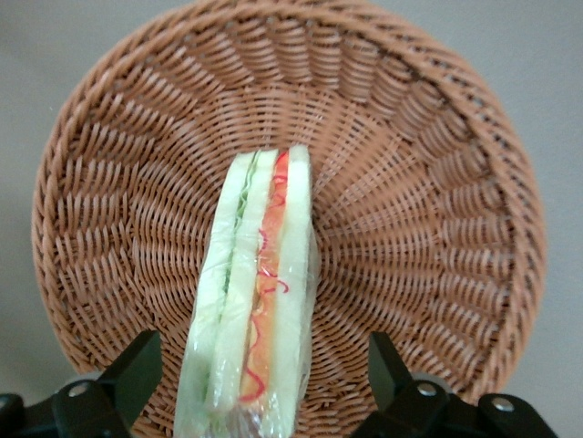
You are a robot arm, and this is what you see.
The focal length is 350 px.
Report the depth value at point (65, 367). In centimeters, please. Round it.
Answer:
30 cm
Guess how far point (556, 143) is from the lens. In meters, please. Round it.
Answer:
0.22 m
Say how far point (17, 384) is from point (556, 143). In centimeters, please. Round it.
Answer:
45 cm
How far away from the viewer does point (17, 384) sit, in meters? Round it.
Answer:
0.31 m
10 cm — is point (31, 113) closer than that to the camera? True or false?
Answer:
False
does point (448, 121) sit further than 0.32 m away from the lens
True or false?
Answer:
False
